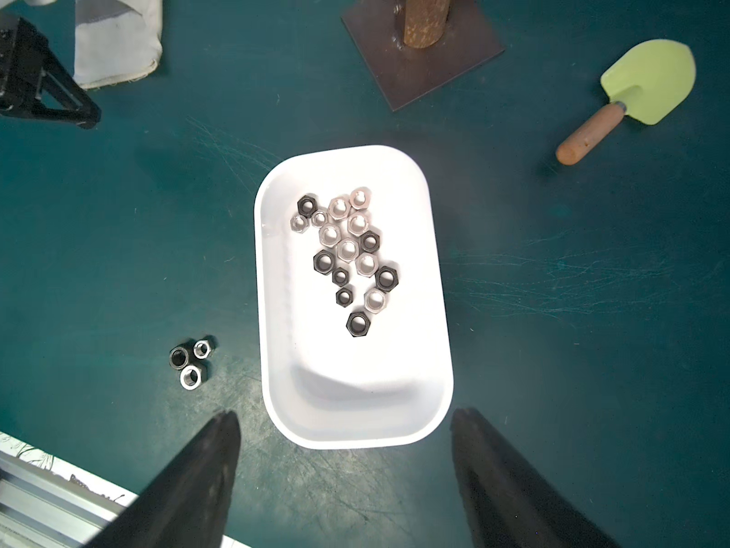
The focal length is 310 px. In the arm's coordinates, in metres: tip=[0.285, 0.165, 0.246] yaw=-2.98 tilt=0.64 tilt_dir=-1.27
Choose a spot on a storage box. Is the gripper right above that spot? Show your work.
Storage box: at (356, 427)
Where the gripper would land: (361, 357)
Error right in the picture ≈ -0.004 m
Error up in the picture ≈ -0.053 m
Picture right, in the arm's axes = (cos(yaw), sin(yaw)) = (cos(-2.98), sin(-2.98)) = (-0.987, -0.161)
Picture up, in the arm's axes = (-sin(yaw), cos(yaw)) = (0.161, -0.987)
Move = error right × picture right + error up × picture up = -0.004 × (-0.987, -0.161) + (-0.053) × (0.161, -0.987) = (-0.005, 0.053) m
Target = tip + move = (0.285, 0.165) + (-0.005, 0.053) = (0.280, 0.218) m
Distance to move = √((-0.005)² + 0.053²) = 0.053 m
Lined up (within 0.02 m)? 0.053 ≥ 0.02, so no
